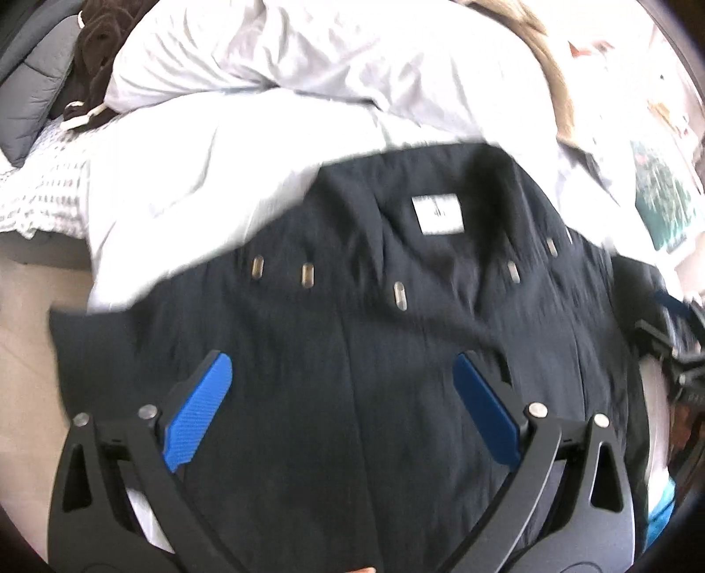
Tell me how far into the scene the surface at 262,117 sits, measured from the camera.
327 mm
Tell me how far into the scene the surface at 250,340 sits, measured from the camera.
208 mm
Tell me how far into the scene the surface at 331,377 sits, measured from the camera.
206 mm
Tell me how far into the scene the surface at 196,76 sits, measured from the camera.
282 mm
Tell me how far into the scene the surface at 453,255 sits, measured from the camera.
252 mm
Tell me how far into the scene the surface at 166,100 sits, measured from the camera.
304 mm
